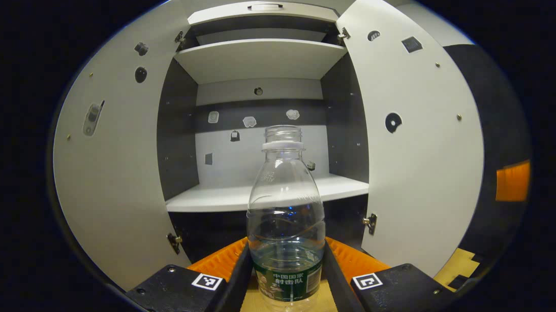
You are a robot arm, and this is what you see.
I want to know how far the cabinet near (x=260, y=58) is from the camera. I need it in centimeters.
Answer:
approx. 42 cm
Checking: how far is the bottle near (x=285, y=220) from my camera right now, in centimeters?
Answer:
approx. 10 cm
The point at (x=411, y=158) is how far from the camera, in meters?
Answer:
approx. 0.21 m
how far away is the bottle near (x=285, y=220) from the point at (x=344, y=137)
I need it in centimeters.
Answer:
approx. 43 cm
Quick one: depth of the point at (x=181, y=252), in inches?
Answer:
approx. 10 in
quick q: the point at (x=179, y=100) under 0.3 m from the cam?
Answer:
no
